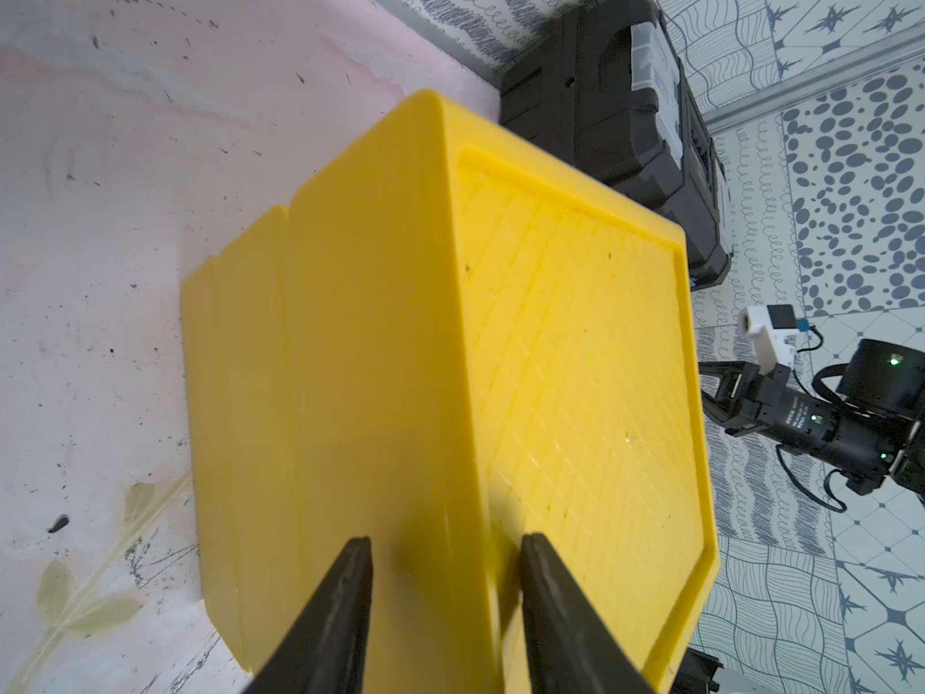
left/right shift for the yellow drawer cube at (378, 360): 17 millimetres to the left
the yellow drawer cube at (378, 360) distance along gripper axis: 18 millimetres
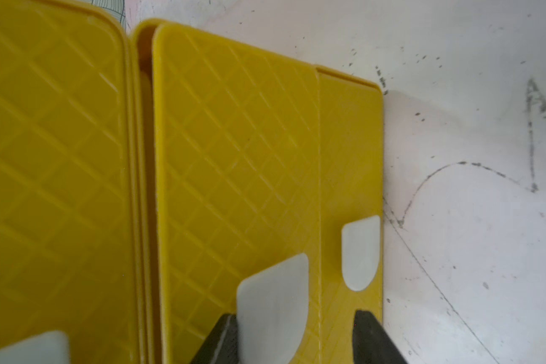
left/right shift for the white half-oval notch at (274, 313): 8 millimetres to the left
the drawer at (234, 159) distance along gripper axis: 28 millimetres
